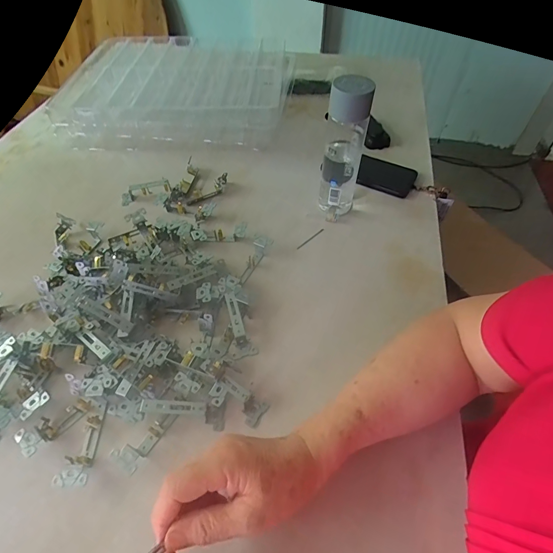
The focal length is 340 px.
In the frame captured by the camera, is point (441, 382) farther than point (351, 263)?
No

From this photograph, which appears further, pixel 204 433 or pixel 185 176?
pixel 185 176

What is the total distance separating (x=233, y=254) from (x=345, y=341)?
22.4 centimetres

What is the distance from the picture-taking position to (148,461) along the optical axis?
362 mm

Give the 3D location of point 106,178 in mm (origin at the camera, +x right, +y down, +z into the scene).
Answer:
(-335, -193, 677)

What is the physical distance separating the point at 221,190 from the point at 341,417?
0.440 m

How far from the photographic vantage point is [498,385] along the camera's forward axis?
1.142ft

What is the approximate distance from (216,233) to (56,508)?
0.381 m

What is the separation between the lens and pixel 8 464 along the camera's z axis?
364 mm

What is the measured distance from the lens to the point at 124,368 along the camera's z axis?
0.403 metres

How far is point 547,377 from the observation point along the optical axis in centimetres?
24.6

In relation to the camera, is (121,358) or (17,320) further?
(17,320)

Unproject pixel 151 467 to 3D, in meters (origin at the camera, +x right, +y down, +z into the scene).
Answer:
(-0.130, 0.199, 0.358)

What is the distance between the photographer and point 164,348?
41.2 centimetres

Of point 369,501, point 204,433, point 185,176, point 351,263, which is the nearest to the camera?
point 369,501

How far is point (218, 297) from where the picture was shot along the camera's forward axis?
466 mm

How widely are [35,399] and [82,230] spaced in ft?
0.942

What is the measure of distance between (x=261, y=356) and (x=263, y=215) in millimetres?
266

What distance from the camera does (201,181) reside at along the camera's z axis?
62.9 centimetres

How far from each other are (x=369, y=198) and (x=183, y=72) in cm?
48.6

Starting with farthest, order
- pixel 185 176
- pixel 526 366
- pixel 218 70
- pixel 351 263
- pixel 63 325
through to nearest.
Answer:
pixel 218 70 → pixel 185 176 → pixel 351 263 → pixel 63 325 → pixel 526 366

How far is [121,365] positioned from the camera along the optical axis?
402 mm

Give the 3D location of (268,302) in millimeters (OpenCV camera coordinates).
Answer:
(-11, 36, 476)
